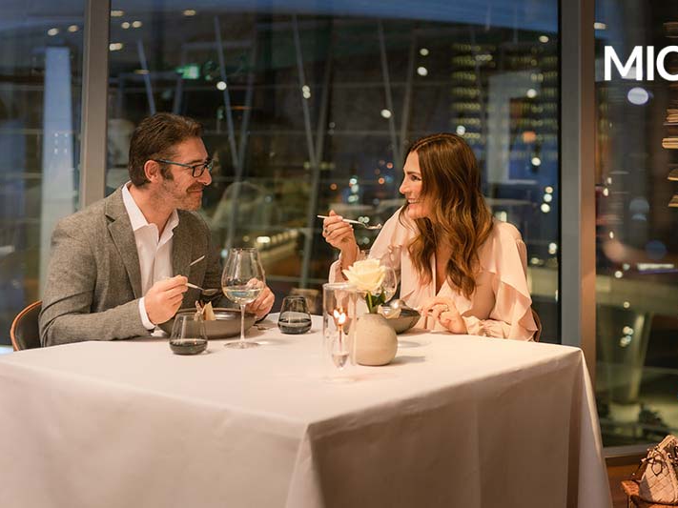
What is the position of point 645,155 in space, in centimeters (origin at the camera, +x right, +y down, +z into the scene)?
(10, -3, 27)

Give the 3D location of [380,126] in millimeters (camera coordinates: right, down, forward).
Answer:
(221, -682, 4431)

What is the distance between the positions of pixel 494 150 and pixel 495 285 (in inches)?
59.7

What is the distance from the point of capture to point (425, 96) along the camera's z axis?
425cm

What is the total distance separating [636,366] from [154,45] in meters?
2.84

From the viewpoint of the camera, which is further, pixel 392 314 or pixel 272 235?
pixel 272 235

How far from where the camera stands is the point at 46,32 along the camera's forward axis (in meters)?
3.51

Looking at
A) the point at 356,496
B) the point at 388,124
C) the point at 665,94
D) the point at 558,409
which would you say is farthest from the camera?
the point at 388,124

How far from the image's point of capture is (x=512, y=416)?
1785mm

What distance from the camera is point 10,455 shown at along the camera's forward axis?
1.76m

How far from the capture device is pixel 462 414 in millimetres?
1614

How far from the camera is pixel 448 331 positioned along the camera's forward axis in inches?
92.6

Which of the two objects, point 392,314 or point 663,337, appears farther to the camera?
point 663,337

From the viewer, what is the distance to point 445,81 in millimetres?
4149

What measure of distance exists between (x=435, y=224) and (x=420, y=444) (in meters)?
1.26

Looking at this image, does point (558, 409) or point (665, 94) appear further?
point (558, 409)

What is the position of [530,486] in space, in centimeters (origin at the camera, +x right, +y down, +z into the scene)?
(43, 52, 183)

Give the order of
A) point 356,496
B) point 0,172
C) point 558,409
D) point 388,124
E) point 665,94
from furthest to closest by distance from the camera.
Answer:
1. point 388,124
2. point 0,172
3. point 558,409
4. point 356,496
5. point 665,94

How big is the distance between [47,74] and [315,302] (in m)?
1.85

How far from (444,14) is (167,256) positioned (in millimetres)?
2191

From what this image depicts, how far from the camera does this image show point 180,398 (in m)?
1.47

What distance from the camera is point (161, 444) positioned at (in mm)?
1486

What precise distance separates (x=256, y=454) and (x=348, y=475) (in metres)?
0.15
